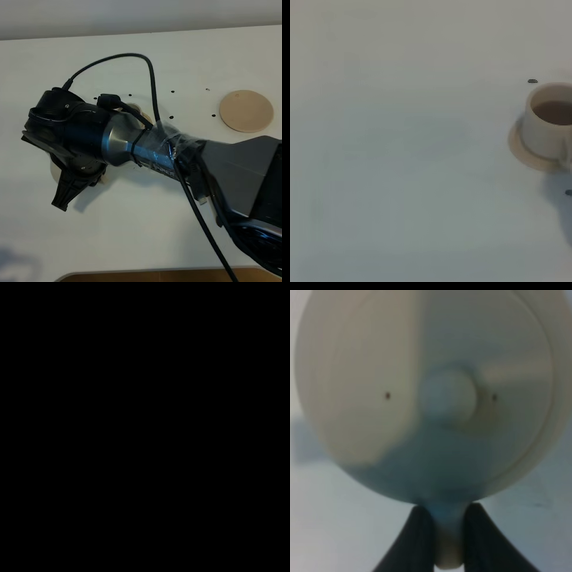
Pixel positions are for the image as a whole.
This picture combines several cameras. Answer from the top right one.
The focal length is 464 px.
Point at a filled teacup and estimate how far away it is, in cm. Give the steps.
Pixel: (557, 118)
Edges: (557, 83), (557, 159)
Size in pixels = 159 - 83 = 76 px
Actual size ≈ 6.8 cm
Depth = focal length * actual size / size in pixels = 464 * 6.8 / 76 = 41.5 cm
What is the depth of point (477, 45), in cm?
53.4
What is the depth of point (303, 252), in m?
0.387
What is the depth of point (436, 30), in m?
0.557
